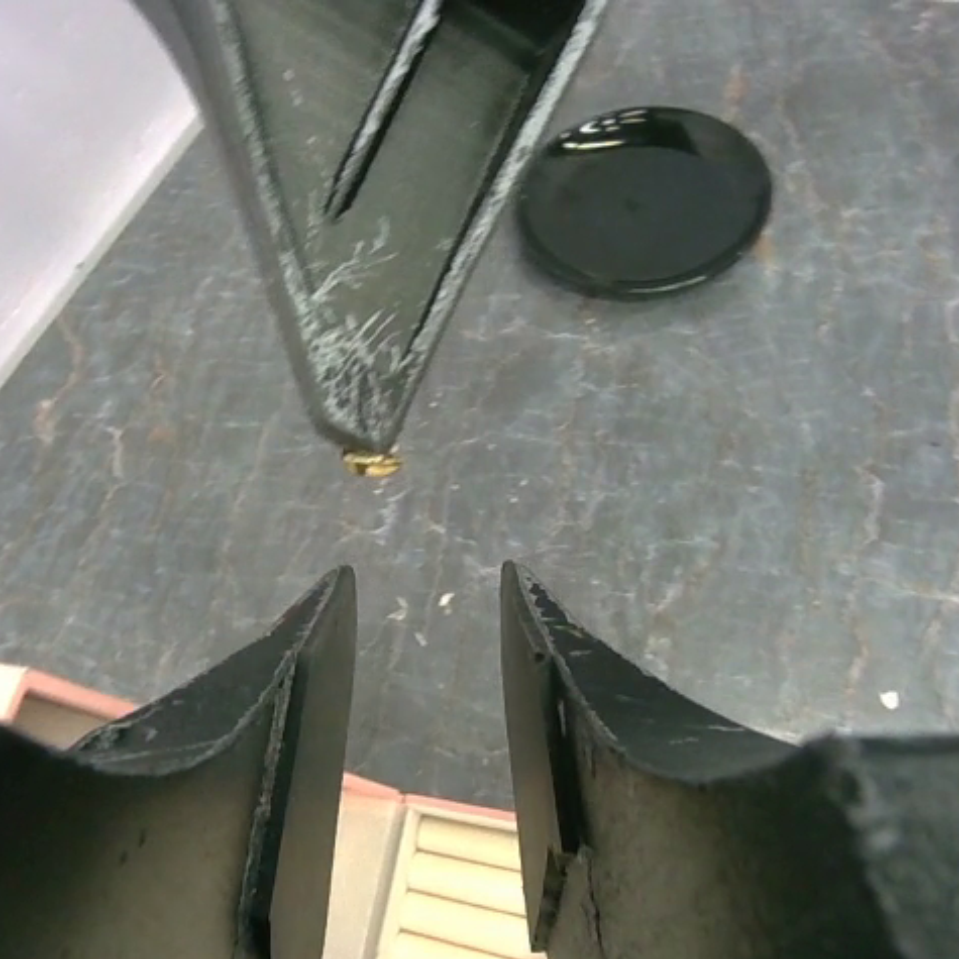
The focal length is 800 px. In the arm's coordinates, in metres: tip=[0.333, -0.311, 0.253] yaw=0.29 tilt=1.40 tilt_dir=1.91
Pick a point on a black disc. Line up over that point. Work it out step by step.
Black disc: pixel (647, 200)
Going straight down, the gripper lands at: (560, 784)
Gap right in the picture ≈ 0.079 m
Gap up in the picture ≈ 0.327 m
Picture right, in the arm's axes = (cos(yaw), sin(yaw)) = (cos(0.29), sin(0.29)) = (0.958, 0.286)
Picture up, in the arm's axes = (-sin(yaw), cos(yaw)) = (-0.286, 0.958)
Move = gap right · picture right + gap up · picture up = 0.079 · (0.958, 0.286) + 0.327 · (-0.286, 0.958) = (-0.018, 0.336) m
New position = tip + move = (0.333, -0.311) + (-0.018, 0.336) = (0.315, 0.025) m
Length of the move = √((-0.018)² + 0.336²) = 0.336 m
Lined up before the move (within 0.02 m)? 0.336 ≥ 0.02, so no
